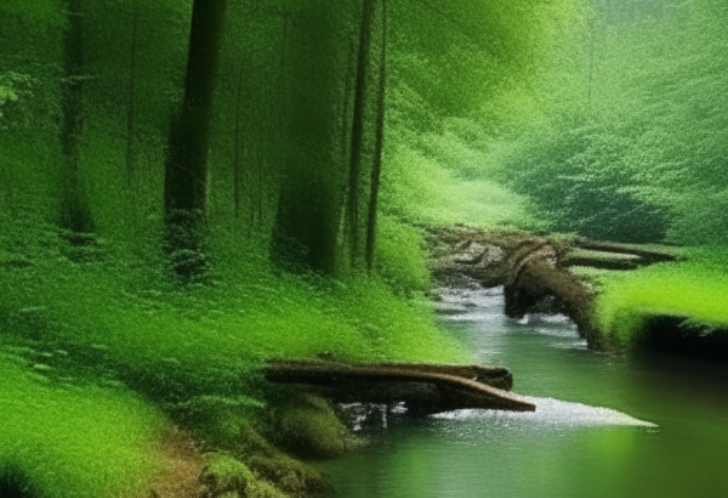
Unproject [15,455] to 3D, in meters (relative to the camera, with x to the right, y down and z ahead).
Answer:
(-2.18, 1.30, 9.49)

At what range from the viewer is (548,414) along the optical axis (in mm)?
16697

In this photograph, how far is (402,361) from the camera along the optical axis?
57.1 ft

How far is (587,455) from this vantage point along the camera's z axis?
47.0 feet

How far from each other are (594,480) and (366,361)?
158 inches

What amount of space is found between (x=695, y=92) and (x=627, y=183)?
713 cm

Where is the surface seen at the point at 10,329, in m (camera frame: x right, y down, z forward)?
(-2.96, 0.69, 12.80)

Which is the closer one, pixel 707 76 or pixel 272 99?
pixel 272 99

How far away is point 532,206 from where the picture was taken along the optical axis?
47912 mm

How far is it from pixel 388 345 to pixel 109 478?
313 inches

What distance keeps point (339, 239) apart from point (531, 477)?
301 inches

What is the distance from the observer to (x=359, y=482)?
42.1 ft

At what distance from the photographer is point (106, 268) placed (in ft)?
47.9

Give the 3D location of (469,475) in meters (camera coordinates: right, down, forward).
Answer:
(0.94, 2.02, 13.27)

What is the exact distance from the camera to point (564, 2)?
2074cm

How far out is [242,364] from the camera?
13.9 metres

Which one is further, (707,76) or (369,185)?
(707,76)

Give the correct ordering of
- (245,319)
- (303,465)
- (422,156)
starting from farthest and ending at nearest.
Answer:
(422,156) → (245,319) → (303,465)

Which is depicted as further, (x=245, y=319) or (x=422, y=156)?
(x=422, y=156)

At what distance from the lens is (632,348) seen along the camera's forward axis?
79.7ft

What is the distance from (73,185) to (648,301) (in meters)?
11.0

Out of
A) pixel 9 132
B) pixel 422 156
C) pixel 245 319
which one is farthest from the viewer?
pixel 422 156

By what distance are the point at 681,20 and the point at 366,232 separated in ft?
84.6
